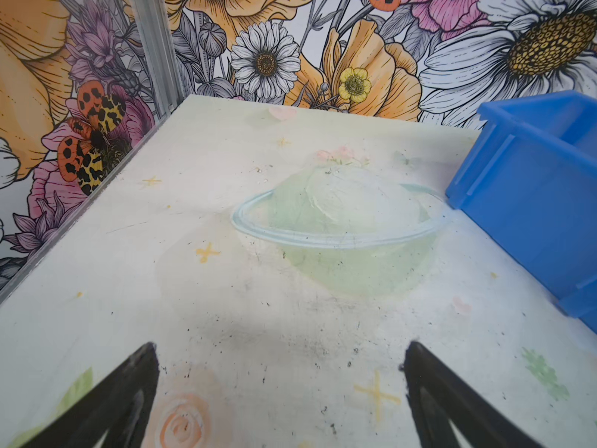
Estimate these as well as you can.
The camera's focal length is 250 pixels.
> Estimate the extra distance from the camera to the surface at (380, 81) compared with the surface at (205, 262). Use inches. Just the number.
8.3
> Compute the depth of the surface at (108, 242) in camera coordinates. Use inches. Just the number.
9.7
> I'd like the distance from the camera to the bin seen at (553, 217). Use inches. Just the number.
9.6
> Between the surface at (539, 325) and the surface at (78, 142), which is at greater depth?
surface at (78, 142)
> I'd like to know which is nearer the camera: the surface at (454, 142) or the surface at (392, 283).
surface at (392, 283)
